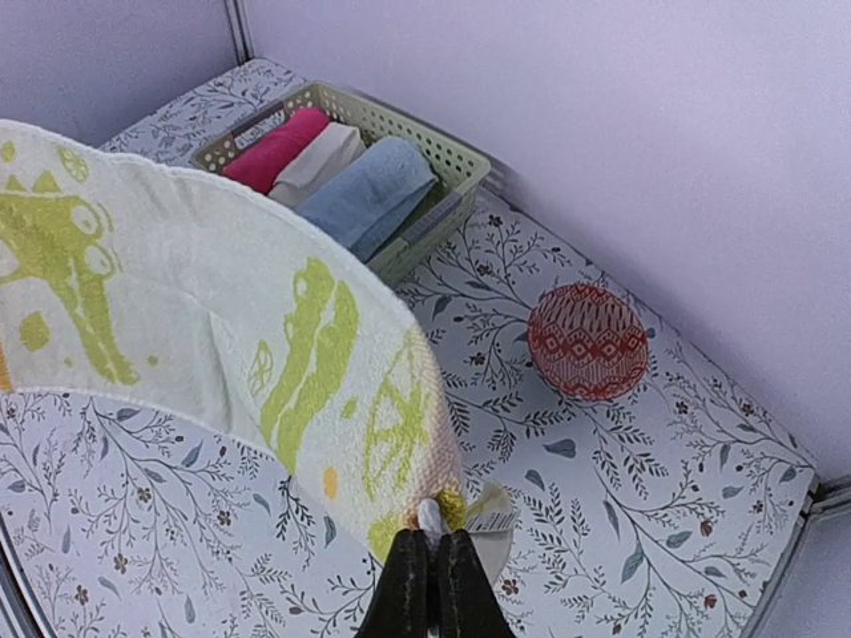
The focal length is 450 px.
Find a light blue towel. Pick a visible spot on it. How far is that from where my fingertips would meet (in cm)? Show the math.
Where the fingertips would meet: pixel (433, 547), depth ~ 9.3 cm
Light blue towel: pixel (379, 189), depth ~ 47.8 cm
Ahead = object depth - fingertip depth = 47.8 - 9.3 = 38.5 cm
Right of the fingertips ~ -5.3 cm
Down from the fingertips ~ -19.0 cm
Straight-line distance = sqrt(ahead**2 + right**2 + down**2) = sqrt(38.5**2 + (-5.3)**2 + (-19.0)**2) = 43.3 cm
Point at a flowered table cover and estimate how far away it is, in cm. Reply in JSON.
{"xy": [660, 495], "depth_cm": 36.6}
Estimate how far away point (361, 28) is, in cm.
51.8
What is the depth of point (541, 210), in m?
0.511
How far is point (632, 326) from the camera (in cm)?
40.3
